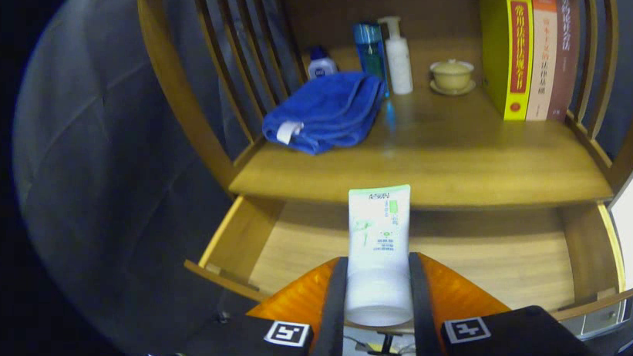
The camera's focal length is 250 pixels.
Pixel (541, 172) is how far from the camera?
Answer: 22.0 centimeters
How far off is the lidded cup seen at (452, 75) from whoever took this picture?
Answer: 37.1 centimeters
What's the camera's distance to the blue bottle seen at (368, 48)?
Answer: 40.8 centimeters
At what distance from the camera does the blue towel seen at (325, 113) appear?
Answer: 37.7 centimeters
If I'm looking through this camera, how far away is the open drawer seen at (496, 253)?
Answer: 27.6 centimeters
